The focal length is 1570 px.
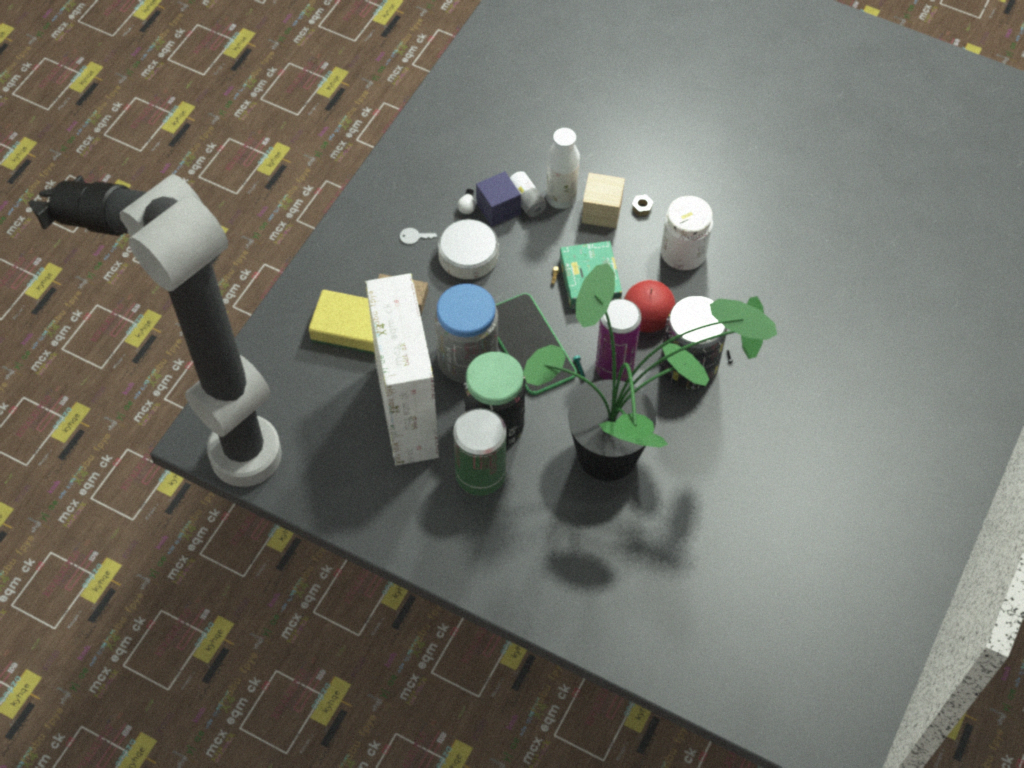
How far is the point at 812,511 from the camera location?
205.0cm

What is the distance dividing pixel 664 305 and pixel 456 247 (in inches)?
12.12

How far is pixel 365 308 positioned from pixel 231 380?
13.12 inches

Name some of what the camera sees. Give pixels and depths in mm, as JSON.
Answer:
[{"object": "jar", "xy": [686, 233], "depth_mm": 2166}, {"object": "bulb", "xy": [467, 202], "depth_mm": 2271}]

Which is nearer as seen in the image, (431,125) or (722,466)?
(722,466)

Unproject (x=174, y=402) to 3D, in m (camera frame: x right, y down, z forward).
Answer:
(-0.631, 0.035, 2.945)

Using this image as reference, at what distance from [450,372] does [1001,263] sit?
0.809 meters

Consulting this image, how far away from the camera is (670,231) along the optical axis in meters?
2.182

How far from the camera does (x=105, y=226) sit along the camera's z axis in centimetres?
191.7

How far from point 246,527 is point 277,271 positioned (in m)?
0.556

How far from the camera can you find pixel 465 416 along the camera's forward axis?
1.978m

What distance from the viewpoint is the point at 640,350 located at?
2174mm

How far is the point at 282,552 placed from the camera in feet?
9.154

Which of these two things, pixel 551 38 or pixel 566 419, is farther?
pixel 551 38

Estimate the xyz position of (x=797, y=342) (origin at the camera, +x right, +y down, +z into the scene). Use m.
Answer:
(0.396, -0.058, 2.182)

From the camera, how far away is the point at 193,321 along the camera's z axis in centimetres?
176.3

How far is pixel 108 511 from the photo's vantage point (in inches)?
111.37

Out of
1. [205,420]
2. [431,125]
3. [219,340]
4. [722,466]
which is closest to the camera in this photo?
[219,340]
